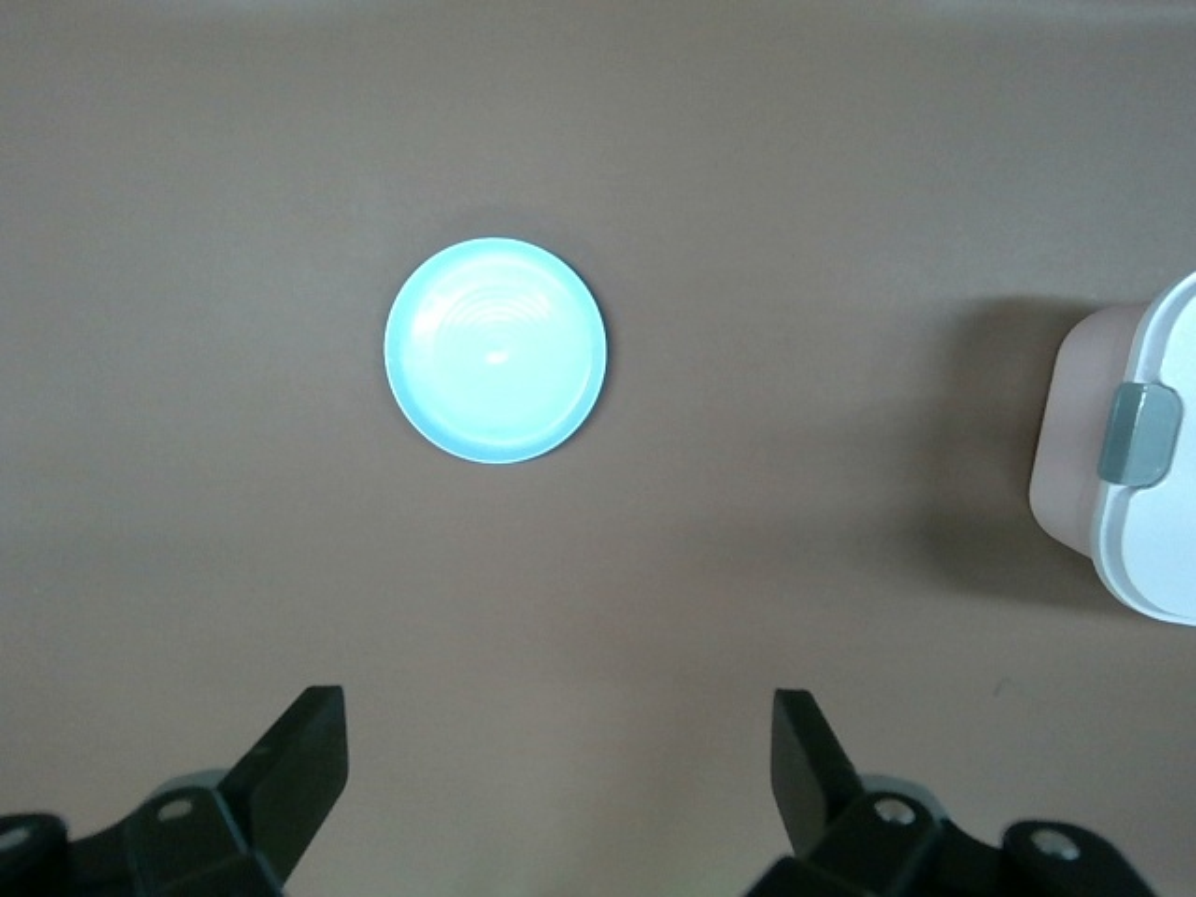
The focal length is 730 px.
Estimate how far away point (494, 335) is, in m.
0.603
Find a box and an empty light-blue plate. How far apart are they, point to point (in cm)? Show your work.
Box: pixel (1163, 542), depth ≈ 46.8 cm
Empty light-blue plate: pixel (498, 352), depth ≈ 60.5 cm
Gap across the image ≈ 47.5 cm
Depth gap = 60.5 - 46.8 = 13.7 cm
Total distance = sqrt(gap across the image^2 + depth gap^2) = sqrt(47.5^2 + 13.7^2) = 49.4 cm
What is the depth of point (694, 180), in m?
0.588
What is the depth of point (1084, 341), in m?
0.545
